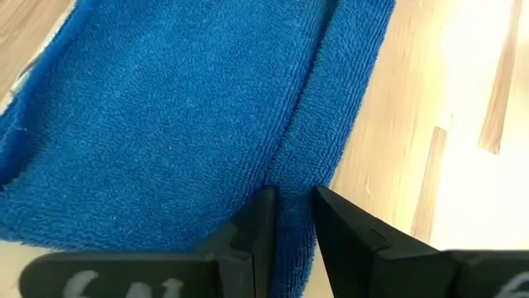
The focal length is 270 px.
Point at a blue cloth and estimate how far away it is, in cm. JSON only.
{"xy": [186, 104], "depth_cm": 10.6}
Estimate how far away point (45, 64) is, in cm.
10.1
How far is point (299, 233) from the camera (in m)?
0.102
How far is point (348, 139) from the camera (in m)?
0.119
